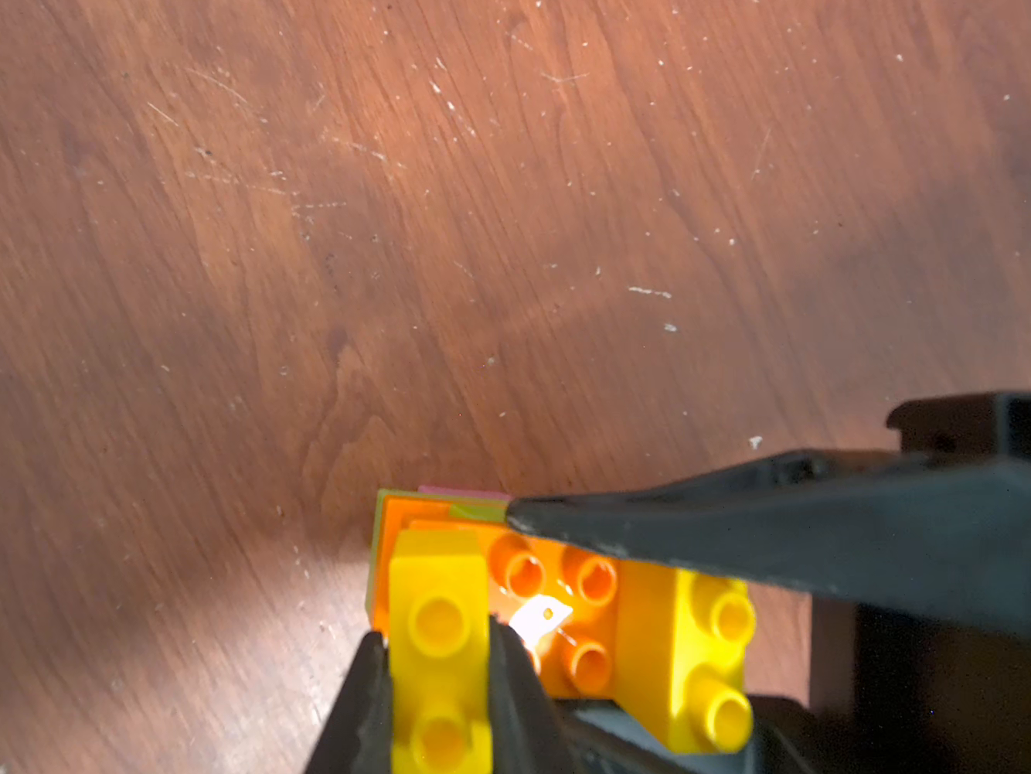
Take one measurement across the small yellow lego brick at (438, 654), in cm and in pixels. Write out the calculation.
Physical size: about 1.5 cm
Opposite edges: (389, 655), (489, 653)
Size in the image = sqrt((489 - 389)^2 + (655 - 653)^2) = 100 px
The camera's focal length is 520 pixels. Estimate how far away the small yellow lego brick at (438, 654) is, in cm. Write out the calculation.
Depth = focal length * physical size / size in the image = 520 * 1.5 / 100 = 7.8 cm
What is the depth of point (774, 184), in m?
0.220
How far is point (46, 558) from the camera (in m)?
0.143
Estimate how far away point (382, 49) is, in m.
0.180
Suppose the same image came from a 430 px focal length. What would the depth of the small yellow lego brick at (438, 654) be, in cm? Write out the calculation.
Depth = focal length * physical size / size in the image = 430 * 1.5 / 100 = 6.5 cm
